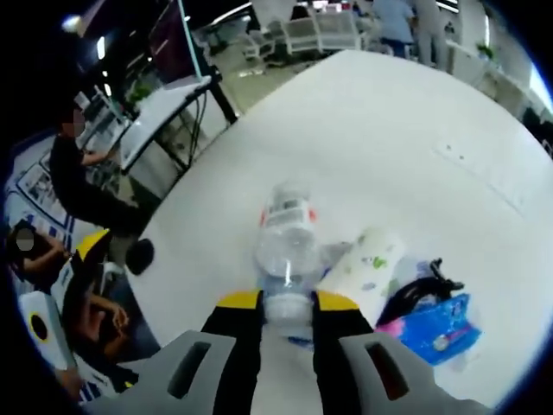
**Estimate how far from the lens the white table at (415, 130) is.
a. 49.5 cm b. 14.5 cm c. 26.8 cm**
c

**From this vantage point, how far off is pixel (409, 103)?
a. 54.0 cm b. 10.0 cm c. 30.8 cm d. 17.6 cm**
c

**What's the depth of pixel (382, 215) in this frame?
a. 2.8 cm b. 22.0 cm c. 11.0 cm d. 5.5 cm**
b

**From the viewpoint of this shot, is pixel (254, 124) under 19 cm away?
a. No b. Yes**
a

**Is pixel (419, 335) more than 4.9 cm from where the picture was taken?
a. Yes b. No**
a

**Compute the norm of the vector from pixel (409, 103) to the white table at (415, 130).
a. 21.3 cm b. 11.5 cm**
b

